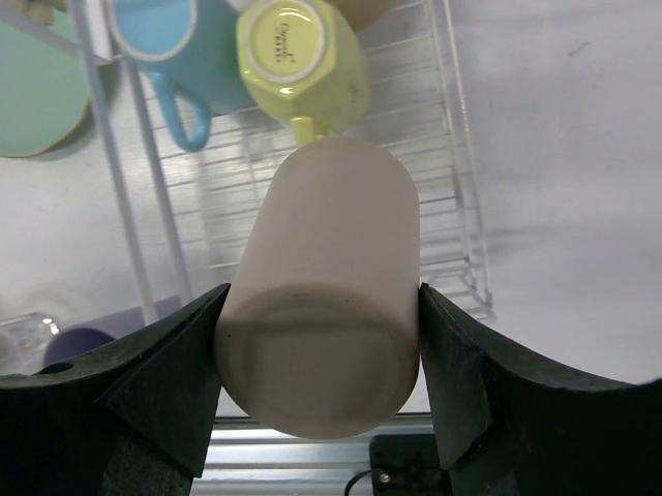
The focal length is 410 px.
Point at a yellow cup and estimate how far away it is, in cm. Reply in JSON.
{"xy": [302, 61], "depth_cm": 22.9}
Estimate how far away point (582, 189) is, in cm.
36.8
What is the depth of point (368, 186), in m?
0.152
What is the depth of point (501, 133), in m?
0.370
